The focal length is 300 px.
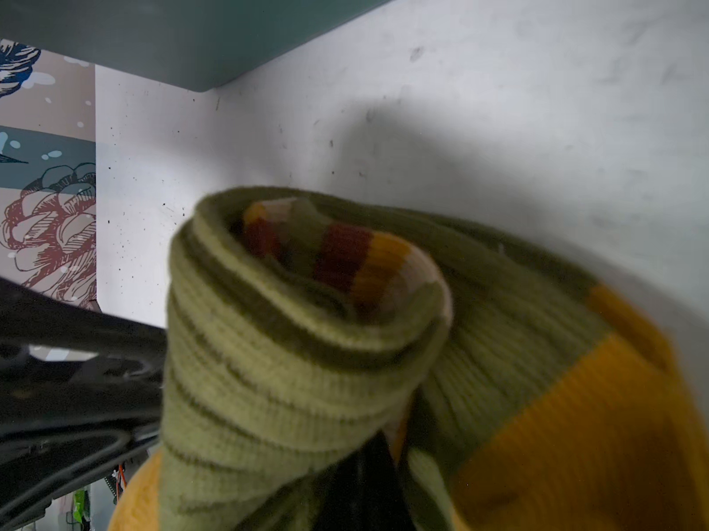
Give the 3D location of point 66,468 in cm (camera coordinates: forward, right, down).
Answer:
(7.6, -7.1, 4.7)

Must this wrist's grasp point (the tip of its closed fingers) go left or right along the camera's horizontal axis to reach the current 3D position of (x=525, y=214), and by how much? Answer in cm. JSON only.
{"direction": "right", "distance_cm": 3.7}

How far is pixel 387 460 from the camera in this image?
7.3 cm

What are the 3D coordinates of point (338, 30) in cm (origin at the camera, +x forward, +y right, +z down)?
(10.0, -0.5, -7.5)

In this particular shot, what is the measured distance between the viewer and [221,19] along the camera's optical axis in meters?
0.098

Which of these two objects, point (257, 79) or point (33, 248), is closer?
point (257, 79)

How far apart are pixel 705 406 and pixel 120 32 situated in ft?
0.627

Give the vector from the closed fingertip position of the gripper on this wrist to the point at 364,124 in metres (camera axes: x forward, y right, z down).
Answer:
(0.000, 0.001, -0.092)

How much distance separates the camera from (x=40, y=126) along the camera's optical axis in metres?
0.474

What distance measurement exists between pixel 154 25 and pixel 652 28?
140mm

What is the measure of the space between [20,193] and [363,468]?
0.683m

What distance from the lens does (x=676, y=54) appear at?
48 mm

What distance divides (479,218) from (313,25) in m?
0.082

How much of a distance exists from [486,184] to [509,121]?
0.044ft

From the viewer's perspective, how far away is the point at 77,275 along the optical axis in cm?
55.6

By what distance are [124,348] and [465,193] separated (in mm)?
98

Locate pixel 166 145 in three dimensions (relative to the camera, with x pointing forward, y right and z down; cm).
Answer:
(23.7, -14.7, -8.8)

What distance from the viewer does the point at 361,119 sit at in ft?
0.314

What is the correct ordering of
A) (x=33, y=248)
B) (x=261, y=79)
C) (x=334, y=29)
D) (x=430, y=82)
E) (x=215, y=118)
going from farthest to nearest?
(x=33, y=248), (x=215, y=118), (x=261, y=79), (x=334, y=29), (x=430, y=82)

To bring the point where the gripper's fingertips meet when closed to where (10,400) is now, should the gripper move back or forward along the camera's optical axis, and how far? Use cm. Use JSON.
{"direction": "back", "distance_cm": 3.2}

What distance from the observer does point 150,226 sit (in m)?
0.277

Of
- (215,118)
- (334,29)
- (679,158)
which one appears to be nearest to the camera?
(679,158)

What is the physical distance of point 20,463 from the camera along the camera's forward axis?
0.261 feet

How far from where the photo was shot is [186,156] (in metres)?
0.207

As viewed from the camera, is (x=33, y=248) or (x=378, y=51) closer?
(x=378, y=51)

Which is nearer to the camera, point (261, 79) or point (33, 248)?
point (261, 79)

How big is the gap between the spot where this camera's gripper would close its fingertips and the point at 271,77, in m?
0.136
